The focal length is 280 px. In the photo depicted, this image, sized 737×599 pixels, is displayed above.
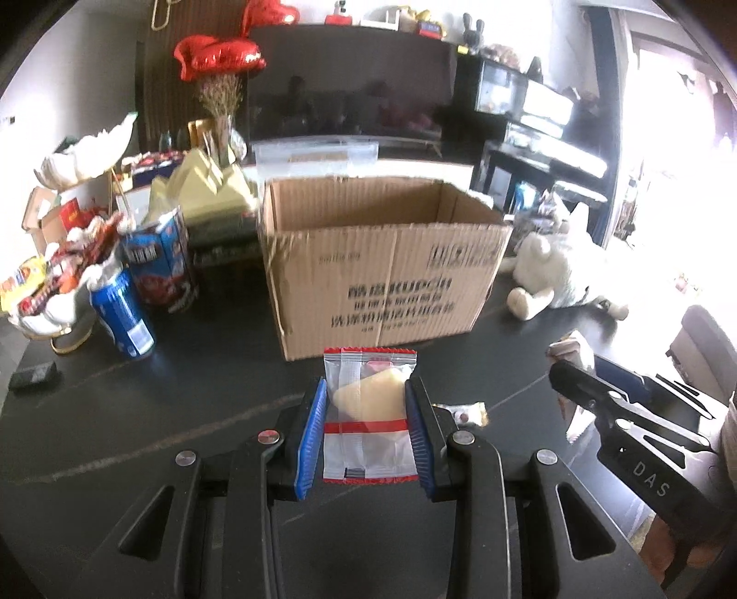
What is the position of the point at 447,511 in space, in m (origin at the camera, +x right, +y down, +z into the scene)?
(0.069, 0.165, 0.187)

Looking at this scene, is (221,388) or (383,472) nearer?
(383,472)

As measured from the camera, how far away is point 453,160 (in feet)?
4.616

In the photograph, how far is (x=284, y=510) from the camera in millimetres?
181

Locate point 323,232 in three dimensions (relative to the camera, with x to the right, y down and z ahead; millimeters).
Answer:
(-31, -59, 200)

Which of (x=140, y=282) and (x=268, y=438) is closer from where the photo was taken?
(x=268, y=438)

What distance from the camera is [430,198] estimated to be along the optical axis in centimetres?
35.6

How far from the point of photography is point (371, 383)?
12.2 centimetres

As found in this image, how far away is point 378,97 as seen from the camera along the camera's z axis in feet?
4.089

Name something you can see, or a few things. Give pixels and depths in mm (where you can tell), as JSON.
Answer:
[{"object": "blue snack carton", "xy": [159, 263], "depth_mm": 275}, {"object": "dark counter", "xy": [152, 406], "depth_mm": 229}, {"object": "clear red-edged snack packet", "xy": [369, 410]}, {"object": "open cardboard box", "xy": [386, 258], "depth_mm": 232}, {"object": "small gold-ended candy", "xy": [465, 413], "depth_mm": 250}, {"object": "blue soda can", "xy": [122, 320], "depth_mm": 229}]

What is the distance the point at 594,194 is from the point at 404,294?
209.4 cm

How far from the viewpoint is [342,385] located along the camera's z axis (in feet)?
0.401

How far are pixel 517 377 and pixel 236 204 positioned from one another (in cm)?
45.6

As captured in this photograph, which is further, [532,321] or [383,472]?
[532,321]

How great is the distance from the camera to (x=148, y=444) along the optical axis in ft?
0.645

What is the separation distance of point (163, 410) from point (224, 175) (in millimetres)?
350

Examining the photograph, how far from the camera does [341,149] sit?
40.2 centimetres

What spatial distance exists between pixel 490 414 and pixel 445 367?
74 mm
